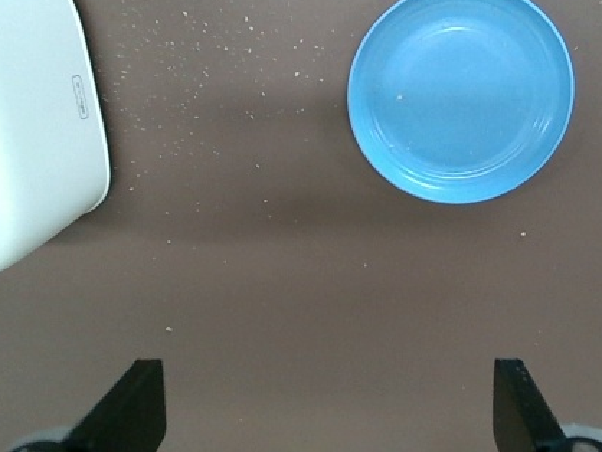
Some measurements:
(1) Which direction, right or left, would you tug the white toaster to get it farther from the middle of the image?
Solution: left
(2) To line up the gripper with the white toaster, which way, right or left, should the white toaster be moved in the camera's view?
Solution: right
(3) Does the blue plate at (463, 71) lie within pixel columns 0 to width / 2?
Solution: no
